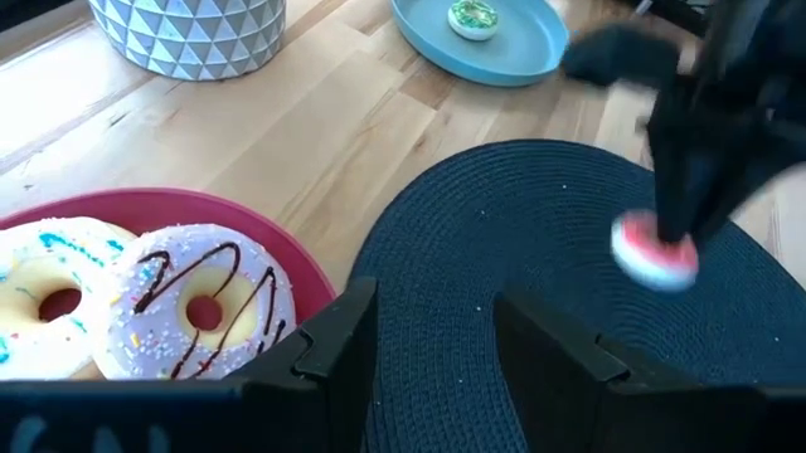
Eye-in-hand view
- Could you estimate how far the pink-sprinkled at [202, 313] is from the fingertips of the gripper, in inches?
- 5.1 in
